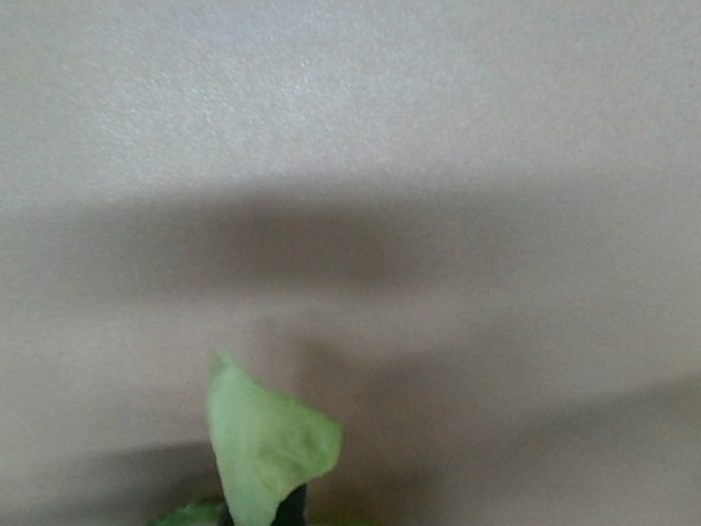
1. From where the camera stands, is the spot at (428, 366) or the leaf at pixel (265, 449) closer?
The leaf at pixel (265, 449).
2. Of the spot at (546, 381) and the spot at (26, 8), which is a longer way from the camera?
The spot at (546, 381).
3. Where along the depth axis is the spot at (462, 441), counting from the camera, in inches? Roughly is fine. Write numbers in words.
Seven inches.
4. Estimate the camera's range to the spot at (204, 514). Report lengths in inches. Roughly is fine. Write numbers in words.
Six inches.
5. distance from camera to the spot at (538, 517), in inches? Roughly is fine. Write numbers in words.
Seven inches.
